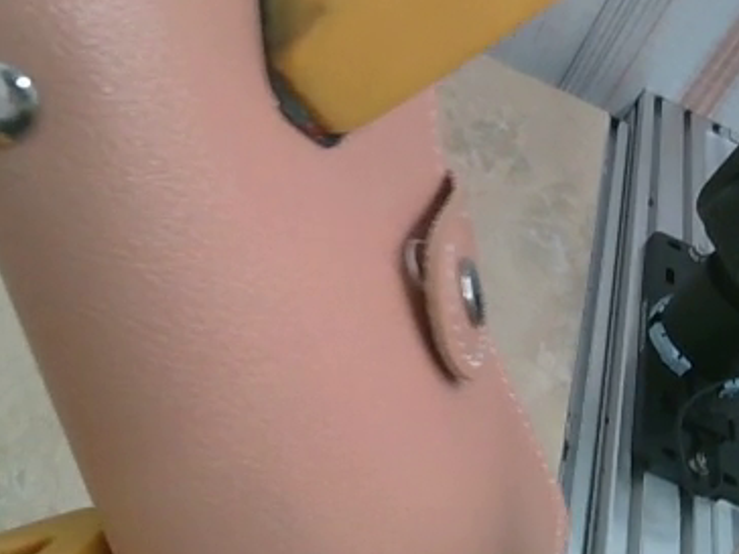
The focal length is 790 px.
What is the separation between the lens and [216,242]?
0.228 ft

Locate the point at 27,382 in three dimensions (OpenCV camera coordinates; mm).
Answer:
(-146, 45, 350)

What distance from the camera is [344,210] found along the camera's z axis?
87 mm

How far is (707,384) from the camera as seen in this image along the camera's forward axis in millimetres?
450

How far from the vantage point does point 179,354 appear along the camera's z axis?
2.73 inches

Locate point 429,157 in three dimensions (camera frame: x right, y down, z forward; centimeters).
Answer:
(0.9, -1.8, 11.5)

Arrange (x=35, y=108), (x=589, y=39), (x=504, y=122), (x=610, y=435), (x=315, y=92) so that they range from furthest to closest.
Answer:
(x=589, y=39) > (x=504, y=122) > (x=610, y=435) > (x=315, y=92) > (x=35, y=108)

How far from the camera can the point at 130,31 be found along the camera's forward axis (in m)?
0.06

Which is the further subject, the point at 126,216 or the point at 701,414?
the point at 701,414

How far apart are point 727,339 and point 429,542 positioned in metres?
0.39

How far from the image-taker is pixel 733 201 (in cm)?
39.5

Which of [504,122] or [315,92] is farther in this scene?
[504,122]

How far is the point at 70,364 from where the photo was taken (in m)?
0.07

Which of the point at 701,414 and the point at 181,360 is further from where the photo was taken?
the point at 701,414

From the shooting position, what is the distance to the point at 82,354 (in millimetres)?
70

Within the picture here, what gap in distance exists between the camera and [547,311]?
1.558ft

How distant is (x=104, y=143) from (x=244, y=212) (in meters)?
0.01

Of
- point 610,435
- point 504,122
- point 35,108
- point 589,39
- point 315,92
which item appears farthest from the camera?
point 589,39

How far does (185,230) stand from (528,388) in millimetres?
383

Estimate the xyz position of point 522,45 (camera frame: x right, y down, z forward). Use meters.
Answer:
(0.140, -0.212, 0.708)

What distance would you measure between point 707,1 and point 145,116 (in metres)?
0.68
